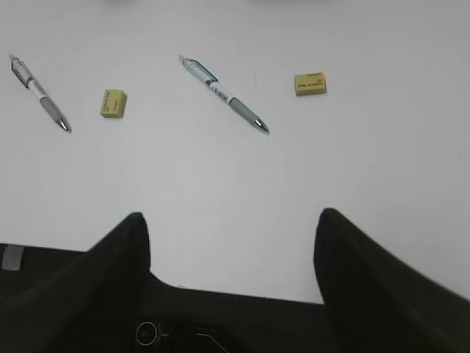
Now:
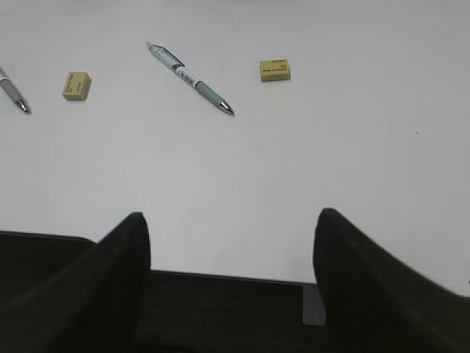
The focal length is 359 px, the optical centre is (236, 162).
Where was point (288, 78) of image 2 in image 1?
[324, 92]
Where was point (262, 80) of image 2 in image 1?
[297, 94]
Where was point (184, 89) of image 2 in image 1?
[217, 104]
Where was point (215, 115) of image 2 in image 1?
[248, 131]
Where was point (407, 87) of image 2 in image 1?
[451, 101]
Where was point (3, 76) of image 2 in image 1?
[42, 94]
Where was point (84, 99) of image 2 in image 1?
[121, 116]
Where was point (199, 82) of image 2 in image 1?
[233, 99]
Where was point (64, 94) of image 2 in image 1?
[101, 113]
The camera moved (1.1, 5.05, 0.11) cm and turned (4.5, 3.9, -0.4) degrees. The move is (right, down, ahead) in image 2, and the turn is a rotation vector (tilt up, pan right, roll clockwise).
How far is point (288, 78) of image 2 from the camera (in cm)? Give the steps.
In image 1: (324, 92)
Lens distortion: small
With the camera's turn undone = (324, 92) rotated by (-4.5, -3.9, 0.4) degrees = (298, 122)
Disparity in y = 122 - 78 = 44 px
Pixels from centre = 122 - 162 = -40 px
Depth = (focal length * move down - pixels from centre * move ahead) / disparity = (359 * 5.05 - (-40) * 0.11) / 44 = (1812.95 - (-4.4)) / 44 = 1817.35 / 44 = 41.3 cm
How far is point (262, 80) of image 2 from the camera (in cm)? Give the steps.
In image 1: (297, 94)
Lens distortion: small
With the camera's turn undone = (297, 94) rotated by (-4.5, -3.9, 0.4) degrees = (272, 124)
Disparity in y = 124 - 80 = 44 px
Pixels from centre = 124 - 162 = -38 px
Depth = (focal length * move down - pixels from centre * move ahead) / disparity = (359 * 5.05 - (-38) * 0.11) / 44 = (1812.95 - (-4.18)) / 44 = 1817.13 / 44 = 41.3 cm
